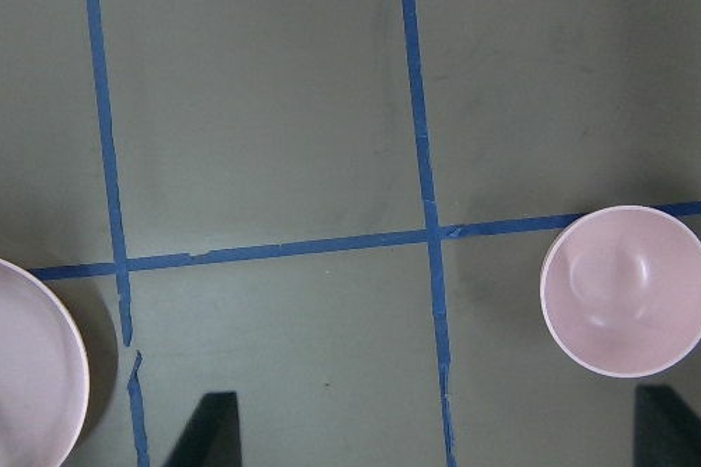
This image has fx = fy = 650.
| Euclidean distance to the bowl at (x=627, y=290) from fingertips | 37.8 cm |
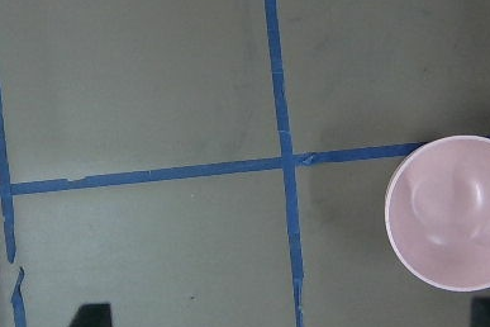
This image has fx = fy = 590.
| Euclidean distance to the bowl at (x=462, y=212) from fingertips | 37.7 cm |
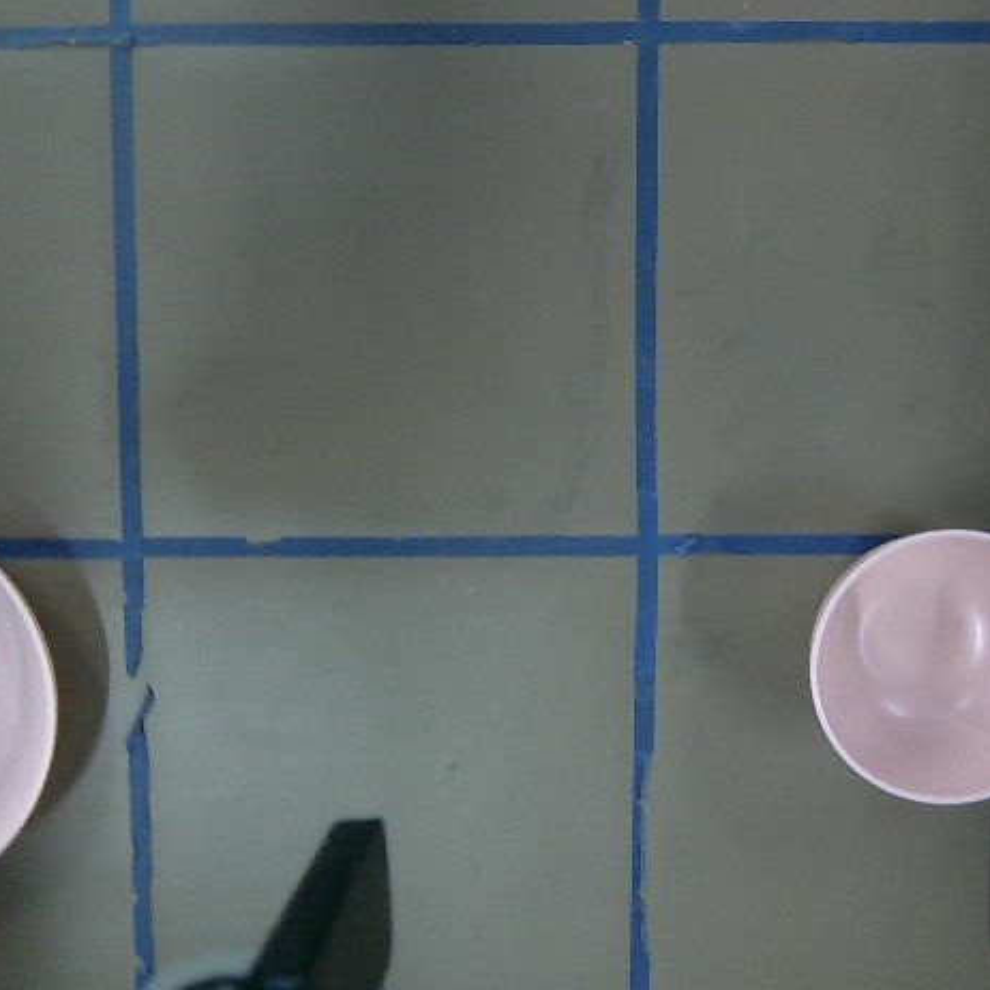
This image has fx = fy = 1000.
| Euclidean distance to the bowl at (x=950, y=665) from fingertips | 34.6 cm |
